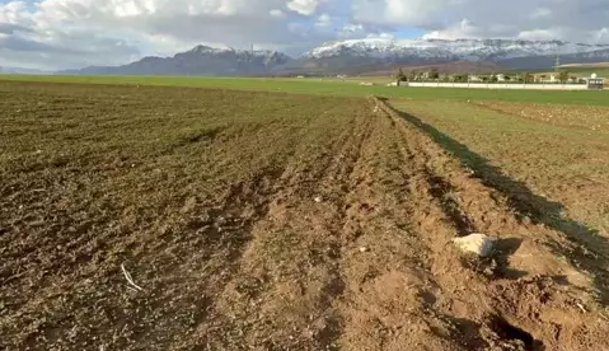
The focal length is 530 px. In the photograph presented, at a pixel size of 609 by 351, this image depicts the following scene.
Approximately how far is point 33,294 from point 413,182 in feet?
28.4

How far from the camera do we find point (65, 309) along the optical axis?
5.51 m

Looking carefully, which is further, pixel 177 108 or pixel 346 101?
pixel 346 101

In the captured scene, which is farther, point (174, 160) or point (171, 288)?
point (174, 160)

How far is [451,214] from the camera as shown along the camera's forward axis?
31.7 feet

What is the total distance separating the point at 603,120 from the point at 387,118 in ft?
59.5

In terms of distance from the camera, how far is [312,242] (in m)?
8.06

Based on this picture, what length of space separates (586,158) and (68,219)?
16.4 m

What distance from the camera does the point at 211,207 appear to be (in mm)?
9716

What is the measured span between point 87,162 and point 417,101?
57.3 m

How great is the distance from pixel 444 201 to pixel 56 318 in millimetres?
7532

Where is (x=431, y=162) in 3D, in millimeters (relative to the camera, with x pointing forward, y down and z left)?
(15638, -404, -3821)

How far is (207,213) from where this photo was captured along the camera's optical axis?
9.37 m

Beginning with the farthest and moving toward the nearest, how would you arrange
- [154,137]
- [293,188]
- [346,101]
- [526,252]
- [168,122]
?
[346,101] > [168,122] > [154,137] > [293,188] > [526,252]

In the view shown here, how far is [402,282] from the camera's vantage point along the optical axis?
6507mm

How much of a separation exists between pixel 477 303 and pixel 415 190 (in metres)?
5.75

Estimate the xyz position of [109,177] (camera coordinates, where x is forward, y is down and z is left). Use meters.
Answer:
(11.88, 0.03, 4.30)

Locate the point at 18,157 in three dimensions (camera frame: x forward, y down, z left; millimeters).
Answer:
(13764, -484, 7294)

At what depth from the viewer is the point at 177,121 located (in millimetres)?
25506

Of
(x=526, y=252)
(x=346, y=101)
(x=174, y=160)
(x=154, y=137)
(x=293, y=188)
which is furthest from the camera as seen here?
(x=346, y=101)

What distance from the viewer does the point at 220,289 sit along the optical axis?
20.5 feet

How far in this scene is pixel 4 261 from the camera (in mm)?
6736

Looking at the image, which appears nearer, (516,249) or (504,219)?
(516,249)
